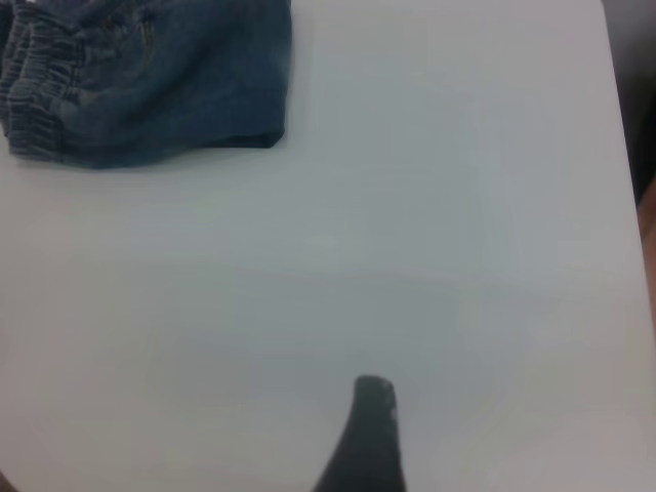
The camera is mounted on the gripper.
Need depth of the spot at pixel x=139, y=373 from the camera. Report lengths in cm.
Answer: 44.3 cm
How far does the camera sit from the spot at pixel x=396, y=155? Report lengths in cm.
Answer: 55.1 cm
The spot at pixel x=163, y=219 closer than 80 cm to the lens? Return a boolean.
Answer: True
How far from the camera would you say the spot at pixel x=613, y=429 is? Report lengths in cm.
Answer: 42.3 cm
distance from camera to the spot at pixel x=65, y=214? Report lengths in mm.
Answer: 518 mm
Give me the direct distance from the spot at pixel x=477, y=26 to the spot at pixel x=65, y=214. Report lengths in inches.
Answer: 17.3 in
